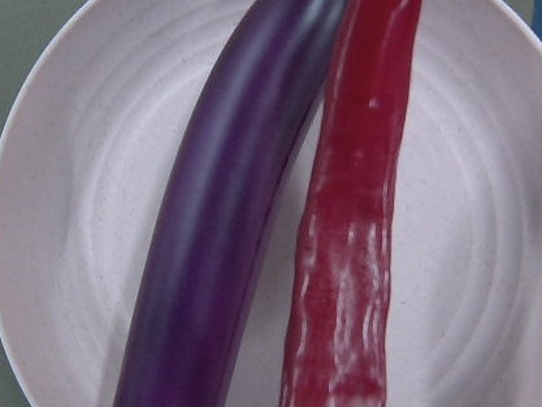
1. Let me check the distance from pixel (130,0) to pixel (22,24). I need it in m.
Straight-line distance, pixel (130,0) to pixel (22,24): 0.068 m.
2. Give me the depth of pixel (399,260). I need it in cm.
Pixel (399,260) appears at a camera distance of 23.3 cm.
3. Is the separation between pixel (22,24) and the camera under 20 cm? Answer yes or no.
no
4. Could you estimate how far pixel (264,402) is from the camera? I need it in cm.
From the lens, pixel (264,402) is about 24.1 cm away.
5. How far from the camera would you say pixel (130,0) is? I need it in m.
Pixel (130,0) lies at roughly 0.235 m from the camera.
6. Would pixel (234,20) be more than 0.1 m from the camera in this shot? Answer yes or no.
yes
